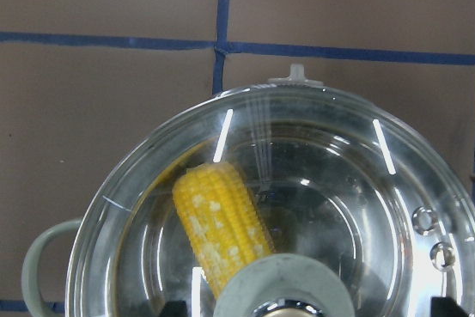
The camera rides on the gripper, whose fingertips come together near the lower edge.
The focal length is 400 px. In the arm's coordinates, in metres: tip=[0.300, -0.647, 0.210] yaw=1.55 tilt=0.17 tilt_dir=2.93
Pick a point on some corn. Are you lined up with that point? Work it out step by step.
Corn: at (228, 235)
Spot straight below the gripper: (303, 298)
Error right in the image ~ -0.040 m
Error up in the image ~ 0.017 m
Image right, in the arm's axes = (cos(yaw), sin(yaw)) = (cos(1.55), sin(1.55)) = (0.021, 1.000)
Image up, in the arm's axes = (-sin(yaw), cos(yaw)) = (-1.000, 0.021)
Move = error right * image right + error up * image up = -0.040 * (0.021, 1.000) + 0.017 * (-1.000, 0.021) = (-0.018, -0.040) m
Target = tip + move = (0.300, -0.647) + (-0.018, -0.040) = (0.282, -0.687) m
Length of the move = sqrt((-0.018)**2 + (-0.040)**2) = 0.044 m
Lined up (within 0.02 m)? 0.044 >= 0.02, so no
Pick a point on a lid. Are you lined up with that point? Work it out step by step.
Lid: at (352, 193)
Spot straight below the gripper: (303, 298)
Error right in the image ~ 0.049 m
Error up in the image ~ 0.042 m
Image right, in the arm's axes = (cos(yaw), sin(yaw)) = (cos(1.55), sin(1.55)) = (0.021, 1.000)
Image up, in the arm's axes = (-sin(yaw), cos(yaw)) = (-1.000, 0.021)
Move = error right * image right + error up * image up = 0.049 * (0.021, 1.000) + 0.042 * (-1.000, 0.021) = (-0.041, 0.050) m
Target = tip + move = (0.300, -0.647) + (-0.041, 0.050) = (0.259, -0.597) m
Length of the move = sqrt((-0.041)**2 + 0.050**2) = 0.065 m
Lined up (within 0.02 m)? 0.065 >= 0.02, so no
